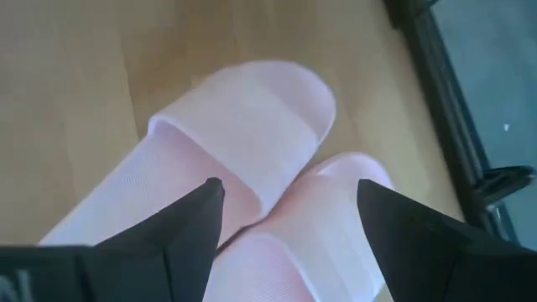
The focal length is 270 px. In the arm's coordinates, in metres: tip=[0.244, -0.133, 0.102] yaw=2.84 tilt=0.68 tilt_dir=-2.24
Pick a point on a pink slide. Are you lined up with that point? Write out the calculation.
Pink slide: at (241, 131)
Going straight down, the gripper lands at: (251, 207)
Error right in the picture ≈ -0.010 m
Error up in the picture ≈ 0.048 m
Picture right, in the arm's axes = (cos(yaw), sin(yaw)) = (cos(2.84), sin(2.84)) = (-0.955, 0.297)
Picture up, in the arm's axes = (-sin(yaw), cos(yaw)) = (-0.297, -0.955)
Move = error right * picture right + error up * picture up = -0.010 * (-0.955, 0.297) + 0.048 * (-0.297, -0.955) = (-0.005, -0.049) m
Target = tip + move = (0.244, -0.133) + (-0.005, -0.049) = (0.239, -0.182) m
Length of the move = sqrt((-0.005)^2 + (-0.049)^2) = 0.049 m
Lined up (within 0.02 m)? 0.049 >= 0.02, so no
